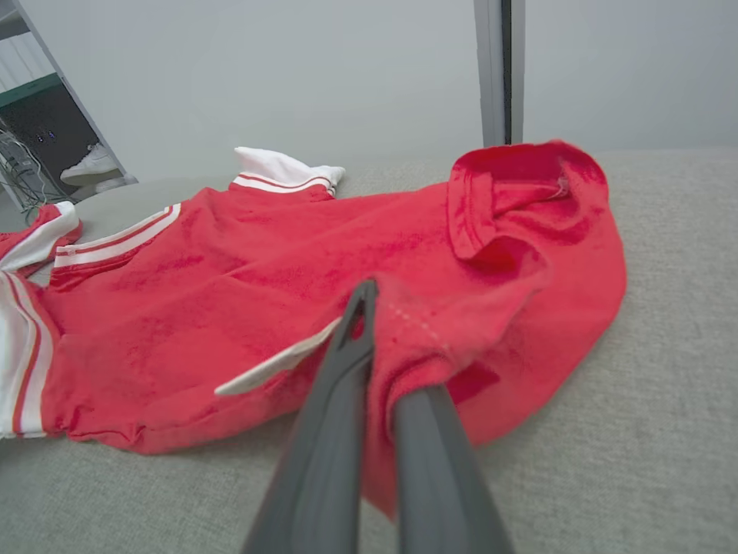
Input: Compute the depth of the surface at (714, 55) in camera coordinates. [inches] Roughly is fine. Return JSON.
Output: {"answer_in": 17}
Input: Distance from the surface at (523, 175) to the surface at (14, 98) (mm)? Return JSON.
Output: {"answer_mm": 2087}
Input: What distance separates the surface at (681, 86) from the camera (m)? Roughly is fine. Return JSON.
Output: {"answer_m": 0.47}
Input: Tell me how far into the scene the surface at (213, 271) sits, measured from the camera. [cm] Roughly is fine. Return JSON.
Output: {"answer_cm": 27}
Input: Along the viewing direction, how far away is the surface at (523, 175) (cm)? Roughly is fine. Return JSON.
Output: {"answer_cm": 27}
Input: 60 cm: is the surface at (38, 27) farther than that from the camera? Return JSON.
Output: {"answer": true}
